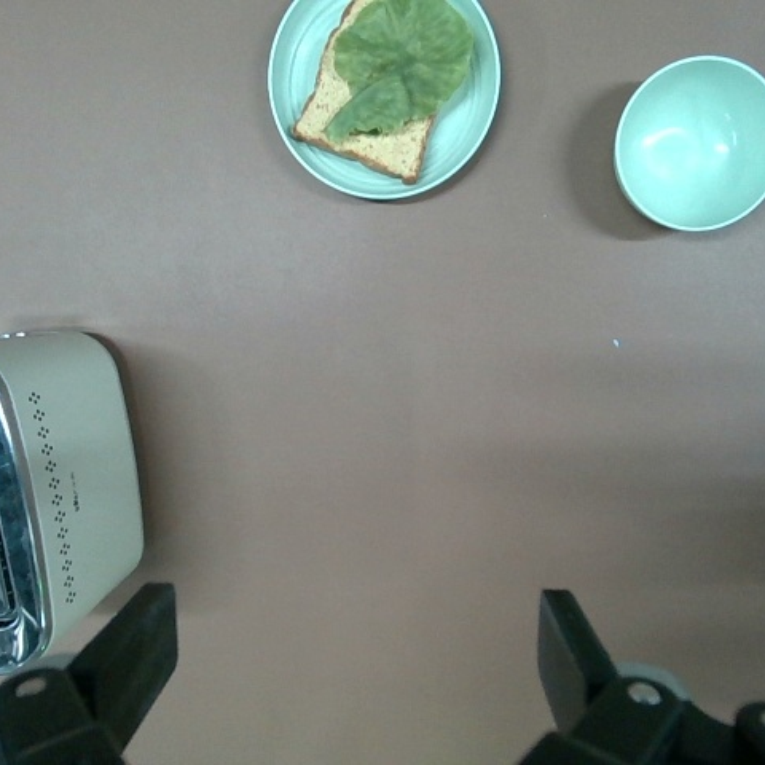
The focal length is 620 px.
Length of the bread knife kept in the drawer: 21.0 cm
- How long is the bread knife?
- 21.0 cm
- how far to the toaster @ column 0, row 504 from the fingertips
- approx 38.7 cm
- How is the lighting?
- Fairly even, with soft shadows.
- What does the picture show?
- A top-down view of a grey-brown surface with a toaster at the left, a slice of bread topped with a lettuce leaf on a light teal plate, an empty teal bowl, and dark gripper fingers at the bottom.
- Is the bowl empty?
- Yes, it's empty.
